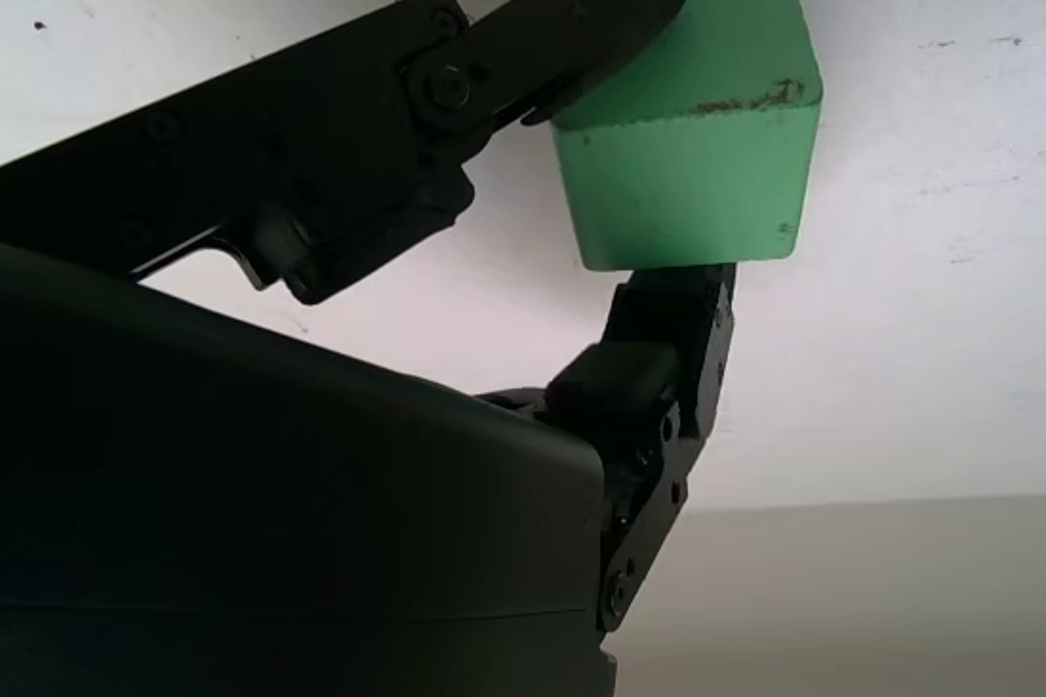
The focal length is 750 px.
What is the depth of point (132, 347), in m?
0.052
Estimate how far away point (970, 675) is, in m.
0.619
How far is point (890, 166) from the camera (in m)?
0.214
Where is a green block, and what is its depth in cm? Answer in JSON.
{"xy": [684, 153], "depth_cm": 12.3}
